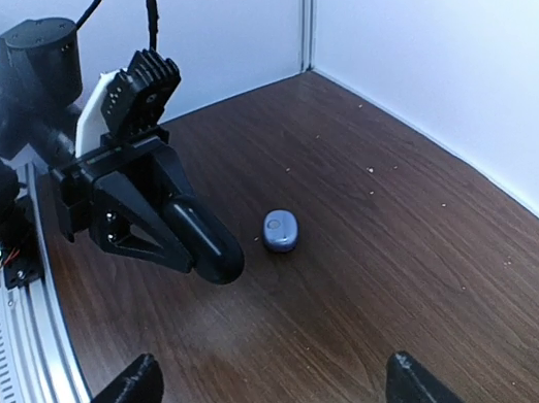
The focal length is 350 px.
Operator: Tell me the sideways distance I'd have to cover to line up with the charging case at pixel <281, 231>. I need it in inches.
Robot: right by 0.6 inches
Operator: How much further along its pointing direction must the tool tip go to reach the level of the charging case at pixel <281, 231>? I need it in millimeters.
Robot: 338 millimeters
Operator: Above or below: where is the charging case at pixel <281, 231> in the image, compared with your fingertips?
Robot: above
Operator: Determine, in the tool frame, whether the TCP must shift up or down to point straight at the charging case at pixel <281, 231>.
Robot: down
